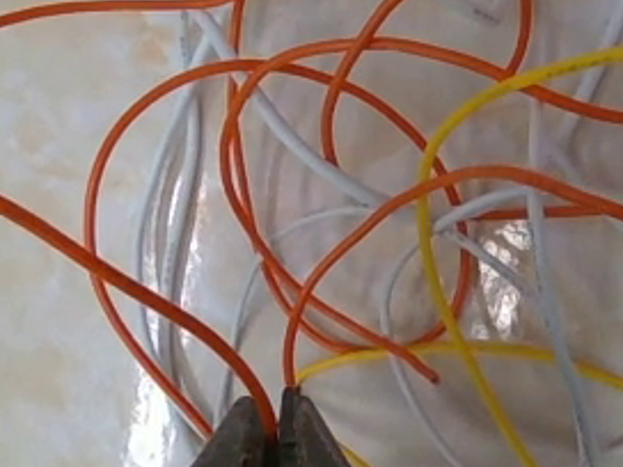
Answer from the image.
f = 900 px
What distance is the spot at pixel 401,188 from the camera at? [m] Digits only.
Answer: 0.181
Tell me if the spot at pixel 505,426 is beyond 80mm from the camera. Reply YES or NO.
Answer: YES
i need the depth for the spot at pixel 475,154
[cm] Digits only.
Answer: 17.5
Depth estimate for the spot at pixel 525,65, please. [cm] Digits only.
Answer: 17.2
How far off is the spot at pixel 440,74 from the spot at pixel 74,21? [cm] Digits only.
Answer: 8.9
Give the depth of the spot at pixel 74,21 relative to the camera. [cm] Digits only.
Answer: 21.1
